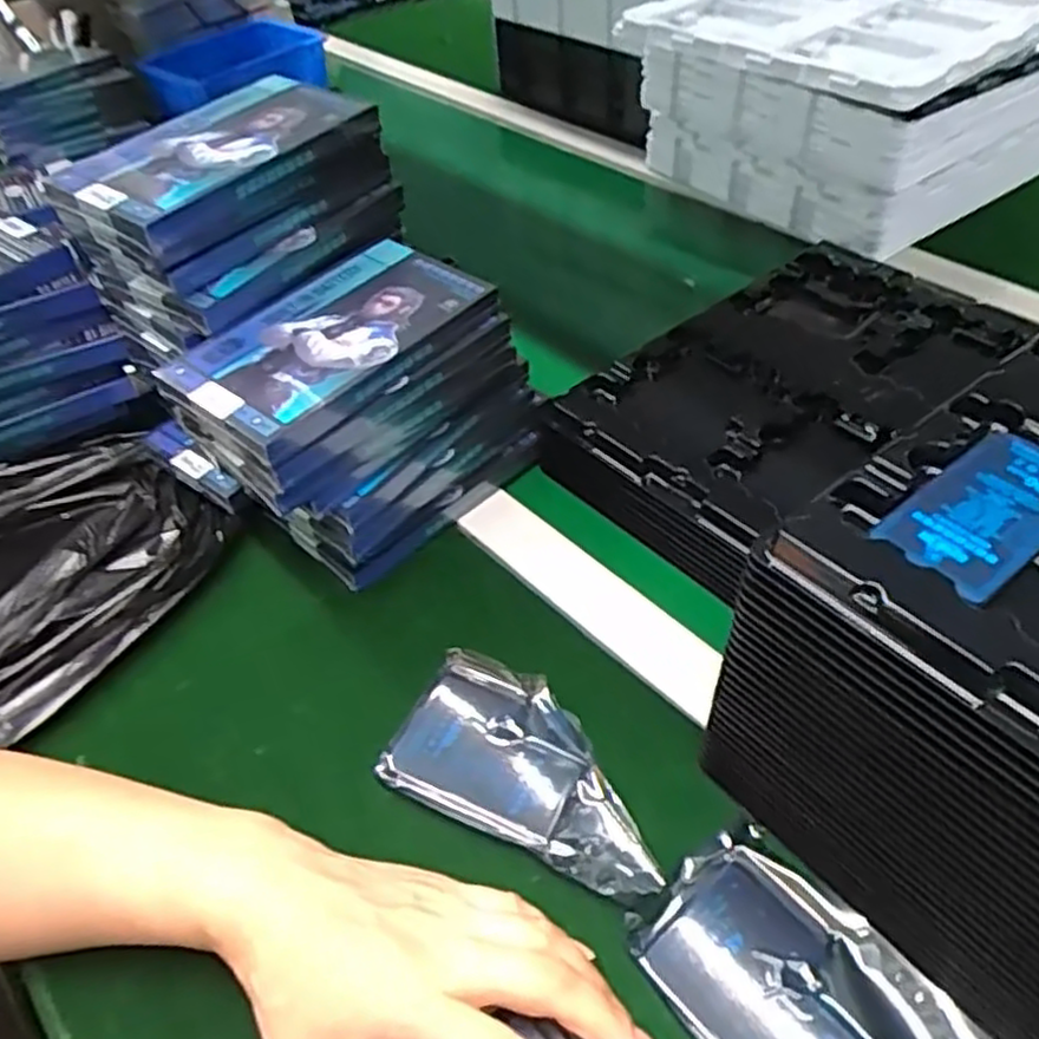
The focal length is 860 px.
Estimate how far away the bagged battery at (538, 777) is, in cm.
42.2
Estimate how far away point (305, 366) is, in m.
0.460
